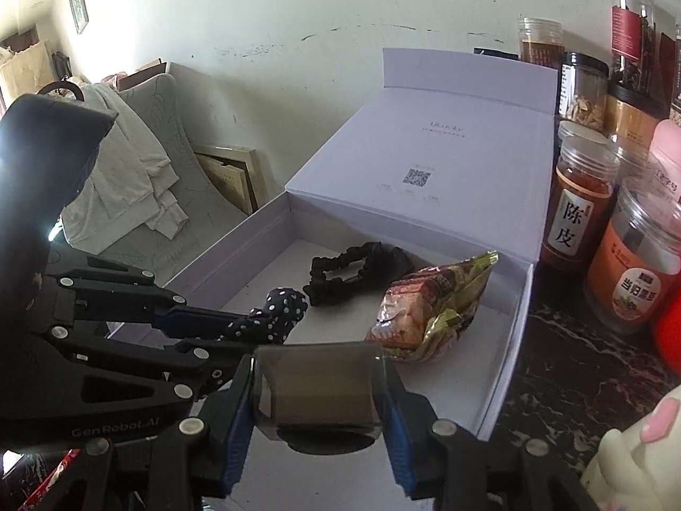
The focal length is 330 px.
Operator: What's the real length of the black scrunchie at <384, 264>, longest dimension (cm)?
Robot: 8.6 cm
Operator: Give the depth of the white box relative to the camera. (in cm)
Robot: 28.6 cm
